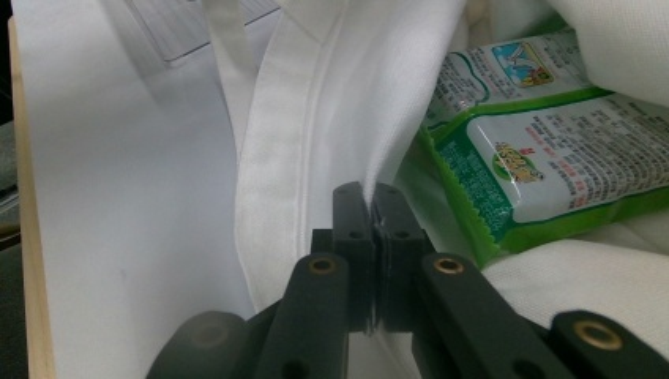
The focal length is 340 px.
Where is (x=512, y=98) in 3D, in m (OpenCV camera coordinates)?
(0.085, -0.043, 0.163)

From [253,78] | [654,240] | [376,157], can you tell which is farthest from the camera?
[253,78]

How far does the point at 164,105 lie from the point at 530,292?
0.240 meters

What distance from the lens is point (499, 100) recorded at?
16.3 centimetres

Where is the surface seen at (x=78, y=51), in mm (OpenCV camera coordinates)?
(-226, -122, 301)

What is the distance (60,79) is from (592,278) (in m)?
0.369

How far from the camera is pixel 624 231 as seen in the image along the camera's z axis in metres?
0.142

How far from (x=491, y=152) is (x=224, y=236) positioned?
0.131 m

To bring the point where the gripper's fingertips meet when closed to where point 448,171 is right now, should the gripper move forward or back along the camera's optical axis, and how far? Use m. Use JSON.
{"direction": "forward", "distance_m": 0.048}

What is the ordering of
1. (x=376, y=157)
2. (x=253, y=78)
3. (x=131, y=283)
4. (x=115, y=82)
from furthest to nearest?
(x=115, y=82)
(x=253, y=78)
(x=131, y=283)
(x=376, y=157)

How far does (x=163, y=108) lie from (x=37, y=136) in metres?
0.097

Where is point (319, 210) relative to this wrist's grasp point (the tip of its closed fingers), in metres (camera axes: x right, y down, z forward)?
(-0.016, 0.004, 0.053)

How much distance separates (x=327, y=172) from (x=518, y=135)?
0.296 ft

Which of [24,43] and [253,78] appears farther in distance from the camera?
[24,43]

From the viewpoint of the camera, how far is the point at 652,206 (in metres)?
0.142

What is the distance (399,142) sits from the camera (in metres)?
0.116

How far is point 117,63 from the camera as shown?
27.7 cm

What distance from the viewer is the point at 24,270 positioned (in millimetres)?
181

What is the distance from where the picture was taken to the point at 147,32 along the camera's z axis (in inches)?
11.67

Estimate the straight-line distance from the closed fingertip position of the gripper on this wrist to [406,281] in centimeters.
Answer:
3.8

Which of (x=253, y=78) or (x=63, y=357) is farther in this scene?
(x=253, y=78)

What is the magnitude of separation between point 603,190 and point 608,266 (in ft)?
0.161

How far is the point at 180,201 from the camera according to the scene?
188 millimetres

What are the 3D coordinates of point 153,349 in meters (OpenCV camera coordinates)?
(-0.077, 0.069, 0.145)

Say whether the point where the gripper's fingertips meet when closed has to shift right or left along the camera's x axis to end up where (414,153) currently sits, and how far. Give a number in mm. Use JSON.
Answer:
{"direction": "right", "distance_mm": 32}

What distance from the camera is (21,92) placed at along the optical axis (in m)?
0.283

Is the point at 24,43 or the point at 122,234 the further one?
the point at 24,43
